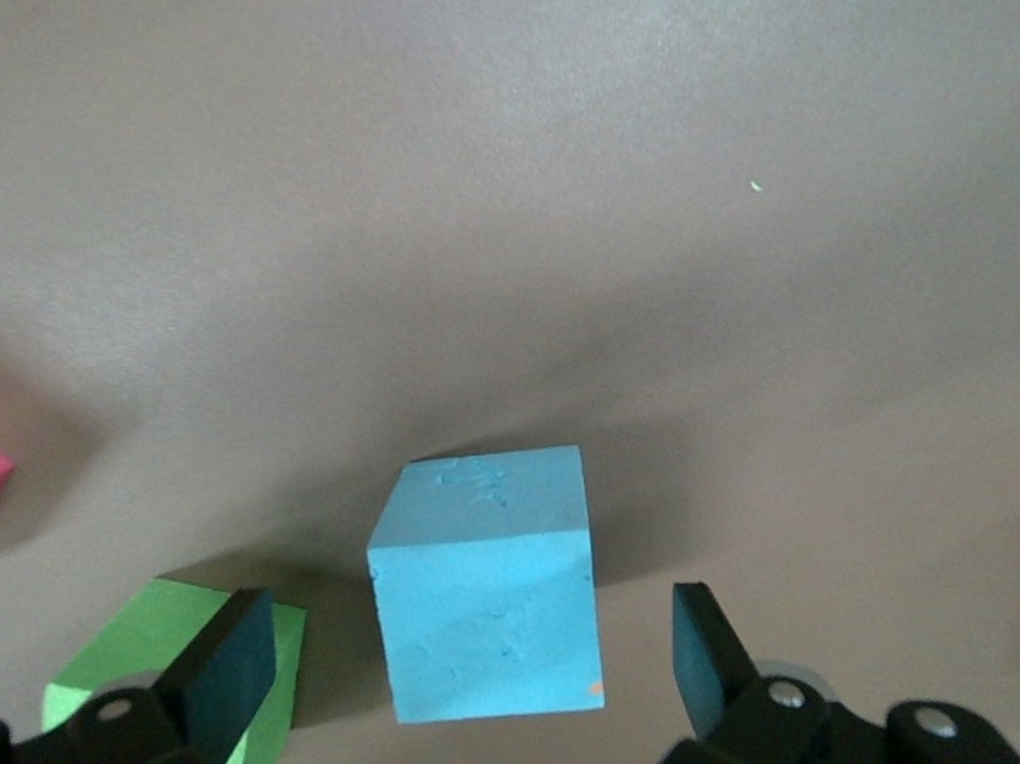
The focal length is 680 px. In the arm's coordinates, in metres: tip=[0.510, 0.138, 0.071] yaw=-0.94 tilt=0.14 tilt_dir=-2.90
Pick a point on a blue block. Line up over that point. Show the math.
Blue block: pixel (477, 552)
Where the gripper would land: (482, 547)
Error right in the image ≈ -0.001 m
Error up in the image ≈ -0.001 m
Image right, in the arm's axes = (cos(yaw), sin(yaw)) = (cos(-0.94), sin(-0.94)) = (0.590, -0.808)
Image up, in the arm's axes = (-sin(yaw), cos(yaw)) = (0.808, 0.590)
Move = error right × image right + error up × image up = -0.001 × (0.590, -0.808) + (-0.001) × (0.808, 0.590) = (-0.001, 0.000) m
Target = tip + move = (0.510, 0.138) + (-0.001, 0.000) = (0.509, 0.138) m
Length of the move = √((-0.001)² + 0.000²) = 0.001 m
Already lined up (within 0.02 m)? 0.001 < 0.02, so yes
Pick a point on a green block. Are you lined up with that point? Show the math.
Green block: pixel (167, 614)
Where the gripper would land: (482, 547)
Error right in the image ≈ -0.117 m
Error up in the image ≈ -0.050 m
Image right, in the arm's axes = (cos(yaw), sin(yaw)) = (cos(-0.94), sin(-0.94)) = (0.590, -0.808)
Image up, in the arm's axes = (-sin(yaw), cos(yaw)) = (0.808, 0.590)
Move = error right × image right + error up × image up = -0.117 × (0.590, -0.808) + (-0.050) × (0.808, 0.590) = (-0.109, 0.065) m
Target = tip + move = (0.510, 0.138) + (-0.109, 0.065) = (0.401, 0.203) m
Length of the move = √((-0.109)² + 0.065²) = 0.127 m
Lined up (within 0.02 m)? 0.127 ≥ 0.02, so no
